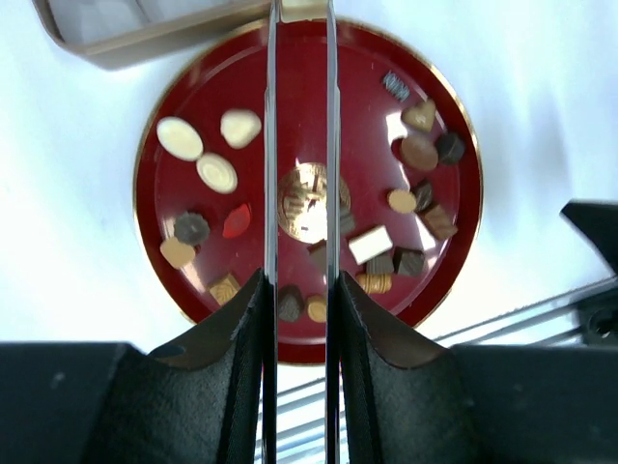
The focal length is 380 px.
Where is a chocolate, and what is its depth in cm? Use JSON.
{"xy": [180, 138], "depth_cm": 31.0}
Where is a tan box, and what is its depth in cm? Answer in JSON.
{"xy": [145, 43], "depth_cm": 29.0}
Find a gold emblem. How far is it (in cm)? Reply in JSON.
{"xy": [302, 201], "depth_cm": 34.5}
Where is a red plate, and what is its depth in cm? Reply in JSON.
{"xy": [357, 116], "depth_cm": 33.4}
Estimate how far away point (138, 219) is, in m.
0.315
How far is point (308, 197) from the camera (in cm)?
34.5
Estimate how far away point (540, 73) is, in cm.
34.1
